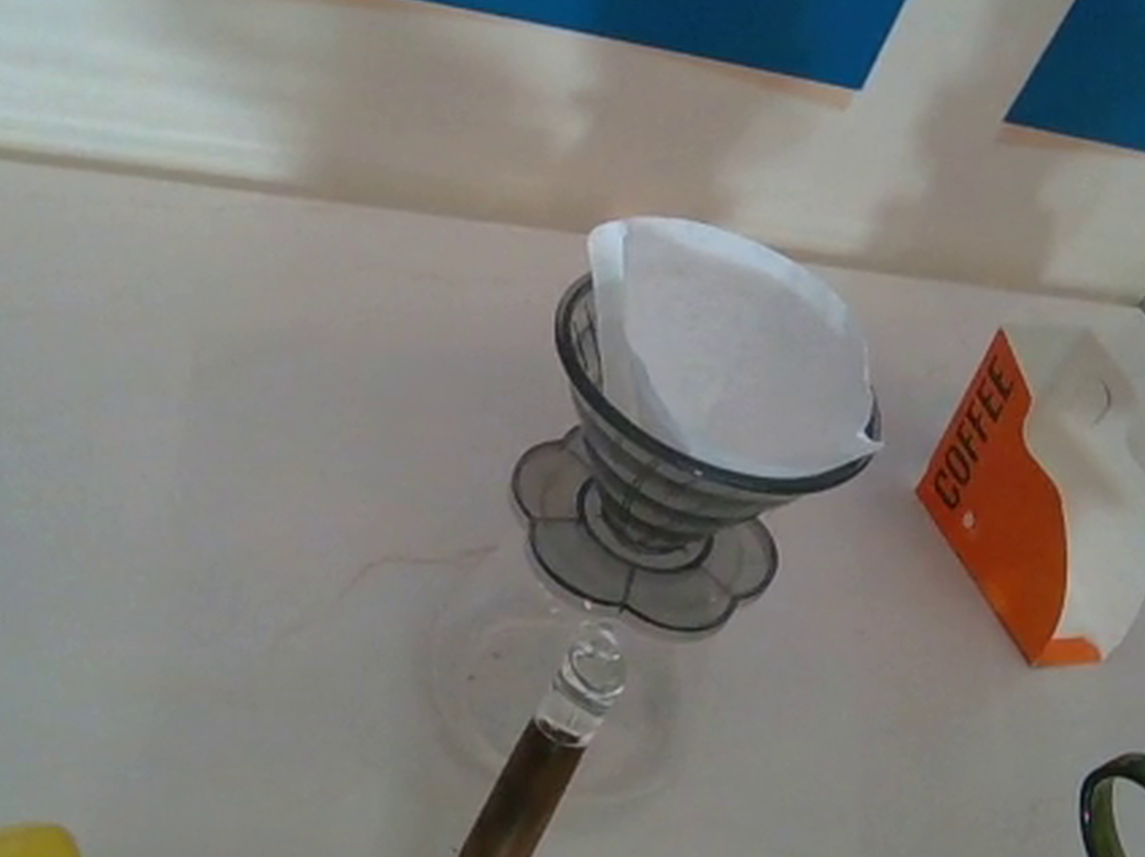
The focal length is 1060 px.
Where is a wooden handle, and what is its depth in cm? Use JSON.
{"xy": [524, 807], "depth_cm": 33.5}
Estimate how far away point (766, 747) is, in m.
0.463
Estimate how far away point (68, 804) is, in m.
0.357
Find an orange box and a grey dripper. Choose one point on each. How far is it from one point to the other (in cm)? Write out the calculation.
Orange box: at (1030, 497), depth ≈ 53.5 cm
Grey dripper: at (656, 483), depth ≈ 30.2 cm
Difference across the image ≈ 20.2 cm
Depth difference = 53.5 − 30.2 = 23.3 cm
Straight-line distance = √(difference across the image² + depth difference²) = √(20.2² + 23.3²) = 30.8 cm
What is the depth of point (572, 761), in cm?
33.5
